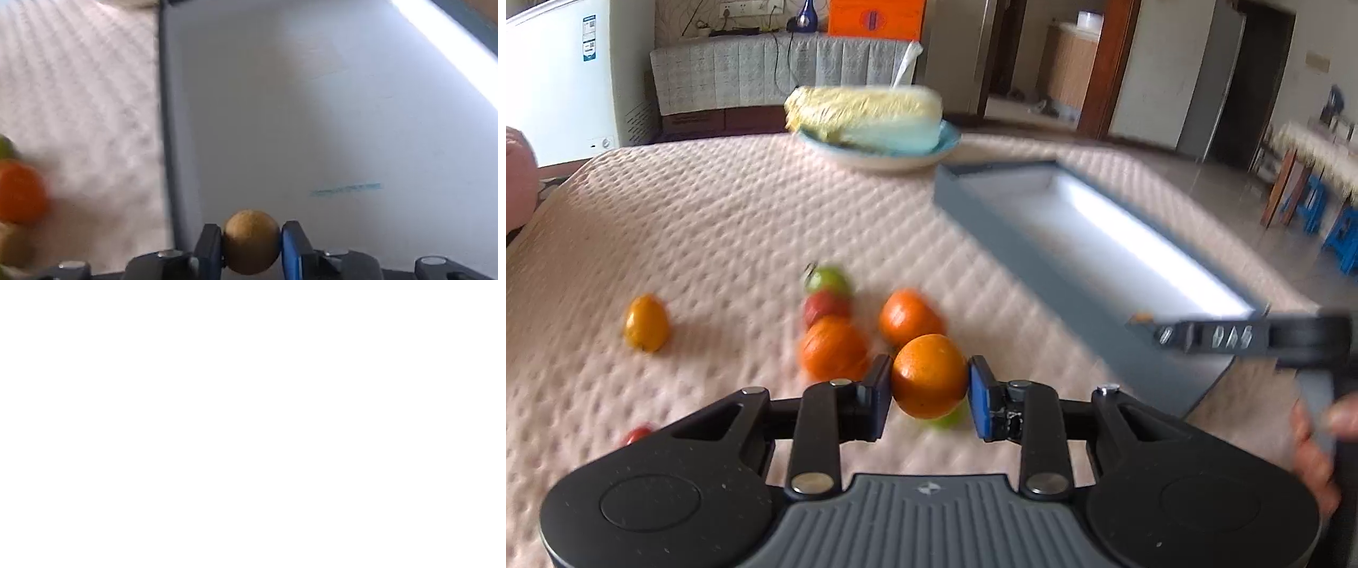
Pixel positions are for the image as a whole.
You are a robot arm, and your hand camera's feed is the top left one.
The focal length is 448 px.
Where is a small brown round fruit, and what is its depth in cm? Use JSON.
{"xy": [251, 250], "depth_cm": 13.1}
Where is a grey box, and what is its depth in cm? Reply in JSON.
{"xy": [368, 93], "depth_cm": 24.7}
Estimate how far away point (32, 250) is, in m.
0.21
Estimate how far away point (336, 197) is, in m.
0.20
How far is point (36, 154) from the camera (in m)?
0.29
